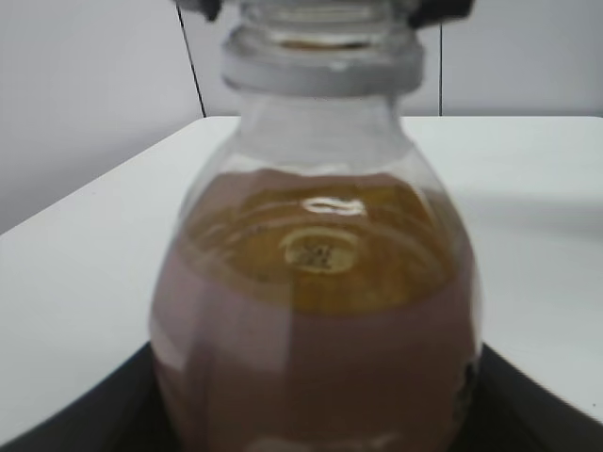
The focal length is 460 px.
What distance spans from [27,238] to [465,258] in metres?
0.407

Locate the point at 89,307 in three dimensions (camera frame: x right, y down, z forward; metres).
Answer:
(-0.159, 0.073, 0.351)

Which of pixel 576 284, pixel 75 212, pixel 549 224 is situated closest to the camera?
pixel 576 284

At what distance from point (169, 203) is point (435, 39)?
373 mm

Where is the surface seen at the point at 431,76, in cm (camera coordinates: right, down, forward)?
(16.5, -17.1, 59.3)

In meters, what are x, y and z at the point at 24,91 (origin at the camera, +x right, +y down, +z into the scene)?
(-0.317, -0.136, 0.536)

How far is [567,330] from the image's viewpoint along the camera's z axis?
270 mm

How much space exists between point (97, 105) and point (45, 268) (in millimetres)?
289

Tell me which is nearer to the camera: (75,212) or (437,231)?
(437,231)

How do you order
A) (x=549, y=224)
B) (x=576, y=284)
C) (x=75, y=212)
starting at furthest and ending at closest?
(x=75, y=212), (x=549, y=224), (x=576, y=284)

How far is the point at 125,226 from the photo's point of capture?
457mm

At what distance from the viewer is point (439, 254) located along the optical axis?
34.5 centimetres

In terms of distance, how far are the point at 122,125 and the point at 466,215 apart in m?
0.488

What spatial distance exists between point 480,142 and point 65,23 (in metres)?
0.509

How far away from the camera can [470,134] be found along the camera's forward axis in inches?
21.13

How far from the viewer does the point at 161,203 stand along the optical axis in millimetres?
490

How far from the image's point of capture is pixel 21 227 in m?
0.484

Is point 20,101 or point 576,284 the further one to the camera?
point 20,101

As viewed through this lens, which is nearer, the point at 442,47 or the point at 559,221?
the point at 559,221

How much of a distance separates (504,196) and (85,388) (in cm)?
35.4

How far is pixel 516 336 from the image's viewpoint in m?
0.271

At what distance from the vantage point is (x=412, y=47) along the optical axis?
58.6 centimetres

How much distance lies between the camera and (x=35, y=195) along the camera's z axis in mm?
564
